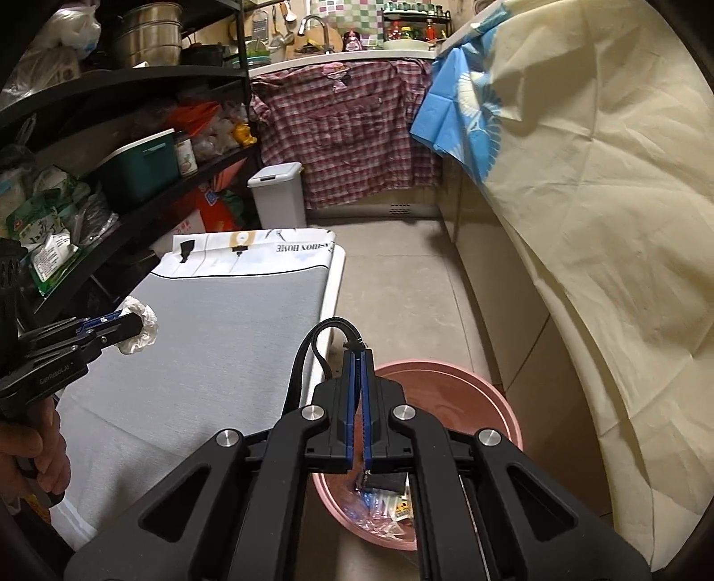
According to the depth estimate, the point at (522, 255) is 315 mm from the camera.
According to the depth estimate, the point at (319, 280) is 438 mm from the camera.
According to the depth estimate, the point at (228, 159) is 851 mm from the camera.
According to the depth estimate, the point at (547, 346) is 330 mm from the camera.
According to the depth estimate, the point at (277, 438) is 66 mm from the camera.
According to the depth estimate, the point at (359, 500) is 383 mm from the camera.
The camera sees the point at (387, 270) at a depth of 1003 mm.
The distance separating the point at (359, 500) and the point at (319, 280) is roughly 395 mm.
